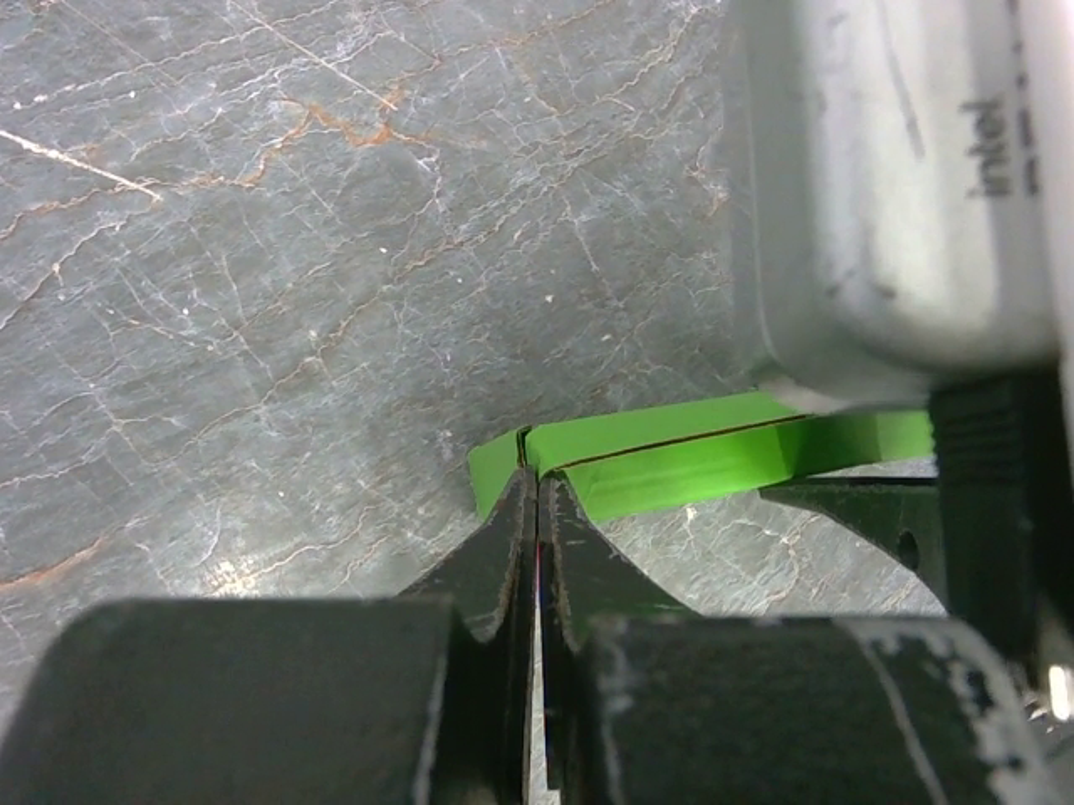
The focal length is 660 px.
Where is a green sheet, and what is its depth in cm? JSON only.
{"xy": [646, 460], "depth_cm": 16.0}
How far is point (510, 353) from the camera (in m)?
0.240
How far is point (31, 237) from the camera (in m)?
0.210
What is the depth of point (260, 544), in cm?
21.0
